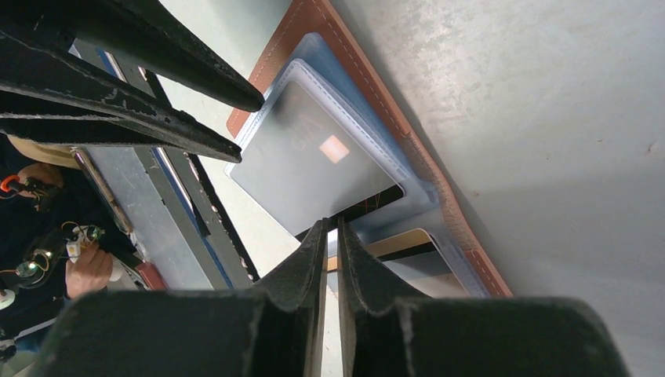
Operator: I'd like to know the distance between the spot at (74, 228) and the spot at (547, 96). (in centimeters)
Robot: 103.4
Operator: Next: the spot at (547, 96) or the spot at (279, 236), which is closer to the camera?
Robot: spot at (547, 96)
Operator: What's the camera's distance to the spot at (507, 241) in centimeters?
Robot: 10.6
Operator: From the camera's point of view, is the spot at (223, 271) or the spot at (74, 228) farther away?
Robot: spot at (74, 228)
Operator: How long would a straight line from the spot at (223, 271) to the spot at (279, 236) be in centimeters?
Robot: 14.8
